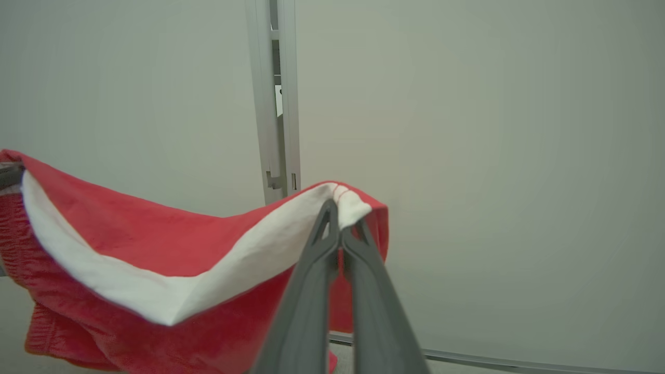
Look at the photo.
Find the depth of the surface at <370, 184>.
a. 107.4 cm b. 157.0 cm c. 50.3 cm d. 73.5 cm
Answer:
c. 50.3 cm
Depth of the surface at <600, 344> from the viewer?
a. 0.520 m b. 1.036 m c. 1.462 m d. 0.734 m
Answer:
a. 0.520 m
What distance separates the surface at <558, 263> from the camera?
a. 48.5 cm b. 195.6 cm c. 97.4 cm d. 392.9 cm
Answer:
a. 48.5 cm
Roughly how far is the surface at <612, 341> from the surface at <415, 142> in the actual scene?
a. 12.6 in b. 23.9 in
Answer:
b. 23.9 in
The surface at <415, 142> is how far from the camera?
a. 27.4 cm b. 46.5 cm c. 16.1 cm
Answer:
b. 46.5 cm
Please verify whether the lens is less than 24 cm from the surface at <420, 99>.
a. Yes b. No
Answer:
b. No
